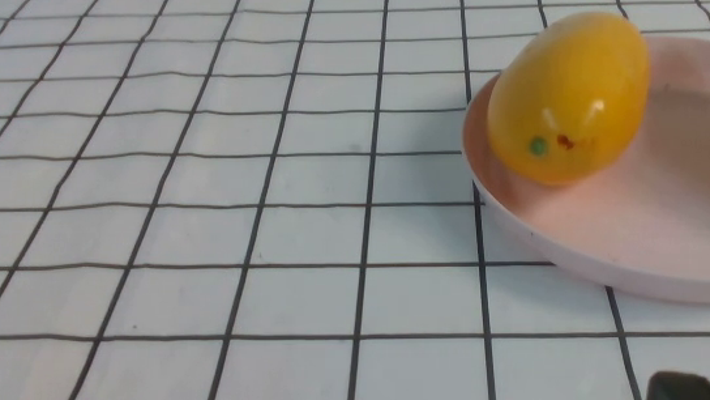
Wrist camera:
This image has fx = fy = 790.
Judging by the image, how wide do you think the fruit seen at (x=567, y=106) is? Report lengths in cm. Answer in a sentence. A gripper closing on the fruit seen at (x=567, y=106) needs an opening of about 5.9 centimeters.
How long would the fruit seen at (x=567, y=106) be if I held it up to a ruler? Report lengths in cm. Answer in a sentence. The length of the fruit seen at (x=567, y=106) is about 8.3 centimeters.
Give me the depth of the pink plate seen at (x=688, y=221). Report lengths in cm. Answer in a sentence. The picture puts the pink plate seen at (x=688, y=221) at a depth of 32.8 centimeters.
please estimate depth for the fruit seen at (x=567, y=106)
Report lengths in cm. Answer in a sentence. Measured from the camera, the fruit seen at (x=567, y=106) is 29.8 centimeters away.
